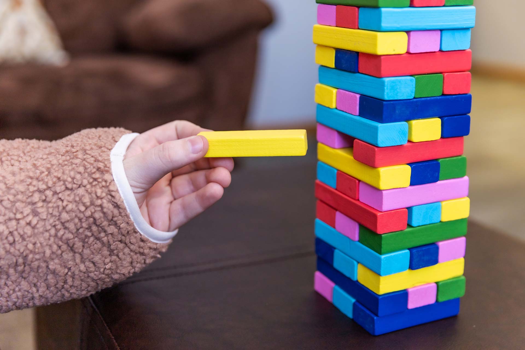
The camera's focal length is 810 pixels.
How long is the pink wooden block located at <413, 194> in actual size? 7.3 cm.
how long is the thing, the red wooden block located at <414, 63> 7.3 cm.
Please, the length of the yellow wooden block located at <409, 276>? 7.1 cm.
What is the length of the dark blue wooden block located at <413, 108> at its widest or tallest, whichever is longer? 7.3 cm.
